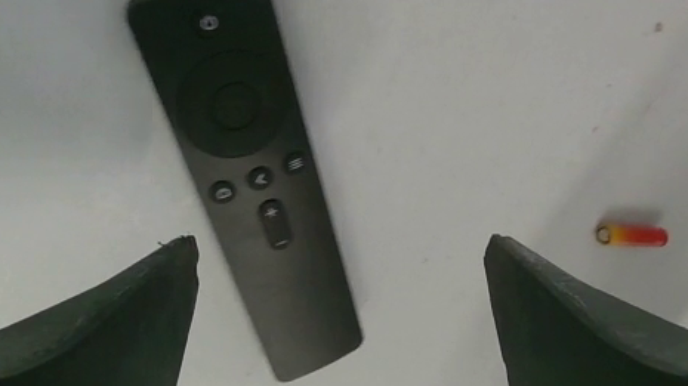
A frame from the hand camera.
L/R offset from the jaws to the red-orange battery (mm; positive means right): 129
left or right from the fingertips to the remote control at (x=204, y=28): left
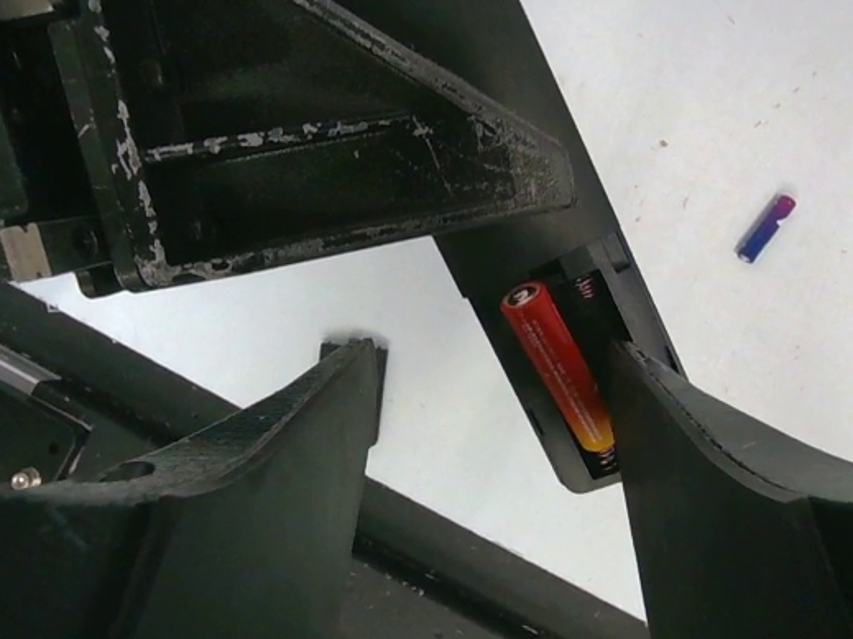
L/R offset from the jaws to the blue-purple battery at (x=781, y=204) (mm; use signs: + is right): 164
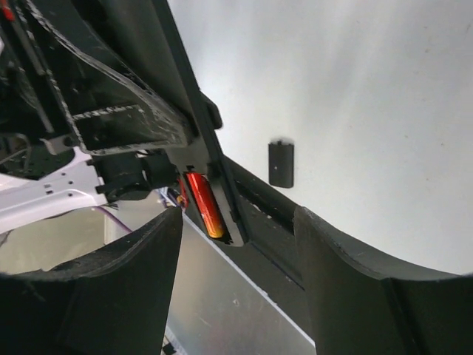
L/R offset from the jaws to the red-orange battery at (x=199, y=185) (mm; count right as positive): -21
